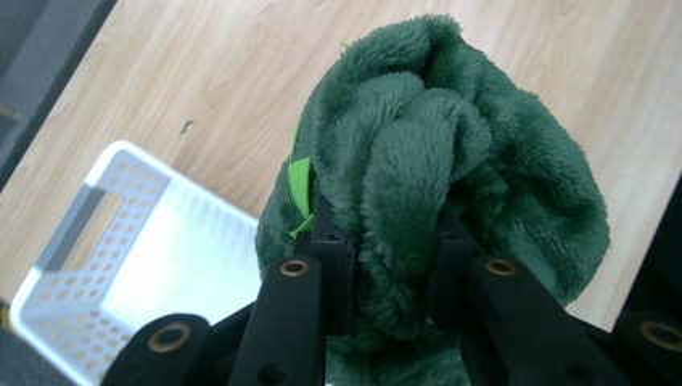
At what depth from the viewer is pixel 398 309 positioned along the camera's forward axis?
0.08 metres

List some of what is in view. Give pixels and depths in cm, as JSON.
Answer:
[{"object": "white perforated basket", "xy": [97, 266], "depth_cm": 32.4}]

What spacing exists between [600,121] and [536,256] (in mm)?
279

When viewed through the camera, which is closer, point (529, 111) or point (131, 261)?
point (529, 111)

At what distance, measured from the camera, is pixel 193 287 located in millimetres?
333

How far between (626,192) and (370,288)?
0.30 m

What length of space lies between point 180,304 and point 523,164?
0.34m

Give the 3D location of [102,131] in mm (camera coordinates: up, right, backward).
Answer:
(69, -266, -385)

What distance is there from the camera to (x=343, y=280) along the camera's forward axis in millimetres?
78

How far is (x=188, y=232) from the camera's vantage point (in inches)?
13.51

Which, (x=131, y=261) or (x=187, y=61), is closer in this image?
(x=131, y=261)

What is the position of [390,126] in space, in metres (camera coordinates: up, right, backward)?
(0.015, 0.011, -0.080)

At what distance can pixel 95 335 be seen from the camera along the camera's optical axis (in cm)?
30.5

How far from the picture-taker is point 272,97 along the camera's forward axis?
0.35 meters

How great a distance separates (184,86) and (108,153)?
123 millimetres

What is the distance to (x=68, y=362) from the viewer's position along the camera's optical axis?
0.27 m

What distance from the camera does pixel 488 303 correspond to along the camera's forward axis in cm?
6.4

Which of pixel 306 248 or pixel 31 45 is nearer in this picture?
pixel 306 248
